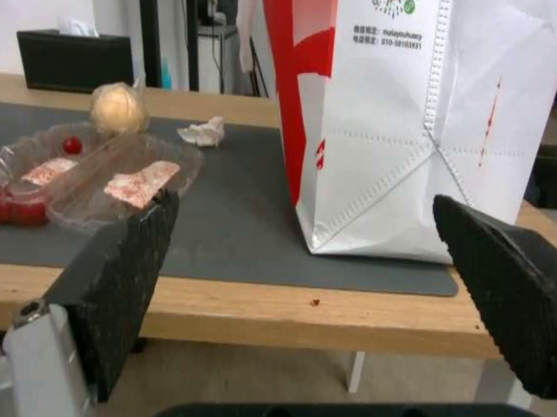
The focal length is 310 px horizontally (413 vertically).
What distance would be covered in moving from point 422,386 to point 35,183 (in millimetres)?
1265

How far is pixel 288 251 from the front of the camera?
33.2 cm

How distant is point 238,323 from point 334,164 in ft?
0.473

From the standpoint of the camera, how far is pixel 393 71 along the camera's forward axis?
0.275 meters

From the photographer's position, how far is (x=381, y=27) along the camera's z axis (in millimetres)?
265

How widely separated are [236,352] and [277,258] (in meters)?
1.010

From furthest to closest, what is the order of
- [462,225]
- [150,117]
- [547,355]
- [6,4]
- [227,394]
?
1. [227,394]
2. [6,4]
3. [150,117]
4. [462,225]
5. [547,355]

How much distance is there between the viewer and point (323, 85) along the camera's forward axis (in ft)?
0.922

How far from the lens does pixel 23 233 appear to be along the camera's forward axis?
32.2cm

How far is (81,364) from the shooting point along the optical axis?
0.247ft

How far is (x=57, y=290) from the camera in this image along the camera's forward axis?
7.6cm

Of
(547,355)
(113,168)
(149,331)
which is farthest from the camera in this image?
(113,168)

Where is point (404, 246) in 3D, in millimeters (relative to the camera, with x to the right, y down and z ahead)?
(135, 30, 328)

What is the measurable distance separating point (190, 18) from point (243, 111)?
0.903 metres

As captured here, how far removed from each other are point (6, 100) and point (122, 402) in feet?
2.575

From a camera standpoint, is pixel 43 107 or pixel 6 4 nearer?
pixel 43 107

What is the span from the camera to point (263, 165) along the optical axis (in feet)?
1.607

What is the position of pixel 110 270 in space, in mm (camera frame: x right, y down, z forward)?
(-45, 12, 82)

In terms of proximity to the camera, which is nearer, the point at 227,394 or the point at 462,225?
the point at 462,225

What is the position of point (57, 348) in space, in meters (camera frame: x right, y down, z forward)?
(-0.047, 0.022, 0.066)

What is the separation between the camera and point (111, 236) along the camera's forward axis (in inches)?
3.62

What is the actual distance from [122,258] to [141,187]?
12.43 inches

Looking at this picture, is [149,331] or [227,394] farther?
[227,394]
